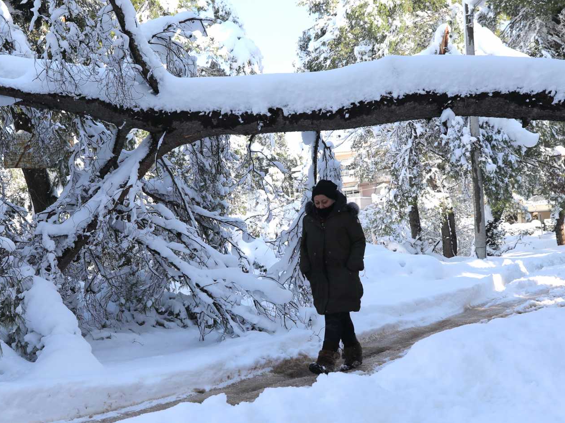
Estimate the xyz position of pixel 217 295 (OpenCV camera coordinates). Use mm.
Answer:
(-759, 1008, 7218)

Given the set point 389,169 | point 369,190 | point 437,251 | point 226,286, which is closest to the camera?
point 226,286

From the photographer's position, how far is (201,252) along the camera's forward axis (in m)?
7.69

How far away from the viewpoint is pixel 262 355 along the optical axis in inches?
262

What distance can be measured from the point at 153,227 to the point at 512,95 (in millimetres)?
4739

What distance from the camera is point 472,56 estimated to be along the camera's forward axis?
296 inches

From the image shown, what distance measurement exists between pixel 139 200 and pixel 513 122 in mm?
7626

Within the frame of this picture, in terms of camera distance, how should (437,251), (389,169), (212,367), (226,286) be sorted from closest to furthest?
(212,367) → (226,286) → (389,169) → (437,251)

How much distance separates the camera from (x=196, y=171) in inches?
355

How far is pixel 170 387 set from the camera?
5716 mm

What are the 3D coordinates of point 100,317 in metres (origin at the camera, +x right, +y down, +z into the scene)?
(-2.29, 1.35, 7.75)

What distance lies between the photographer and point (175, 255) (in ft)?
24.0

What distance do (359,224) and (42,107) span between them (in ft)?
12.7

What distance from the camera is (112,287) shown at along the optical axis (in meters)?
7.71

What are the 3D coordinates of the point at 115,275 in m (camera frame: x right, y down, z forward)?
(-2.09, 0.82, 7.79)

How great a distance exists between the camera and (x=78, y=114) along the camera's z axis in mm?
7785

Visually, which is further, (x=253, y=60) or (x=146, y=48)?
(x=253, y=60)

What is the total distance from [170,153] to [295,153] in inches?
738

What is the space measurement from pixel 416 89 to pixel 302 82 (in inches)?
54.7

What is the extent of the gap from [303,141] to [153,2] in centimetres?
888

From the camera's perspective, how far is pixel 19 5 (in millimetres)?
10383

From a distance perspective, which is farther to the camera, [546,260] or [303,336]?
[546,260]

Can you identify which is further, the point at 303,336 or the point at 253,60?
the point at 253,60
